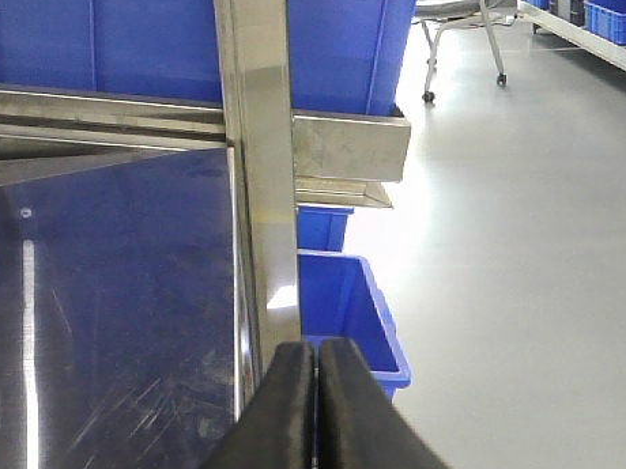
Question: Find the depth of the spot at pixel (623, 234). In meters, please. No need to be exact.
Answer: 2.1 m

Question: camera to the spot at pixel (240, 155) distance pls
In meters, please. No need to be exact.
Answer: 0.7 m

Question: How far from the camera would you say the spot at pixel (214, 113) is (meters)? No need to be exact.
Answer: 0.7 m

Question: how far apart the spot at pixel (214, 113) and the spot at pixel (418, 254)
In meters, please. No need to be exact.
Answer: 1.4 m

